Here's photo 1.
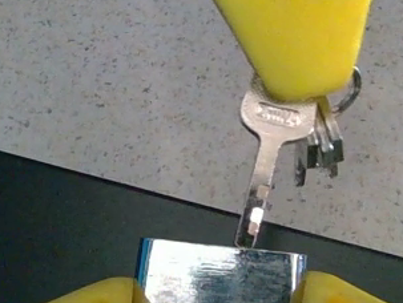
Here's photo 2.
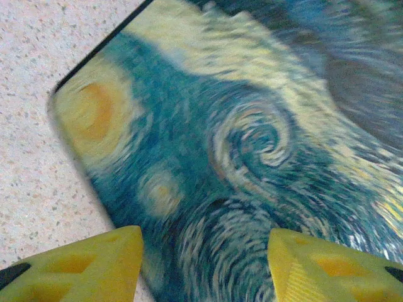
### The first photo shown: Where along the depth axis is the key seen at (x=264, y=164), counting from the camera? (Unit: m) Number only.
0.096

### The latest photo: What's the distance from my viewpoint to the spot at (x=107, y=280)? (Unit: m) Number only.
0.063

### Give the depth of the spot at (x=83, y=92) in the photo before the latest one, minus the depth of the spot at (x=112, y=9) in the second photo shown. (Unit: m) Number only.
0.140

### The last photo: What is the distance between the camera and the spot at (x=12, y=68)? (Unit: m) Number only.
0.186

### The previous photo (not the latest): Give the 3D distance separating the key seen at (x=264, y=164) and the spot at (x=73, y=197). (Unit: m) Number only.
0.048

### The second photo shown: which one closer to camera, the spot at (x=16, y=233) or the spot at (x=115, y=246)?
spot at (x=115, y=246)

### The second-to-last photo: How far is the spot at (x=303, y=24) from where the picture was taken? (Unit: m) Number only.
0.086

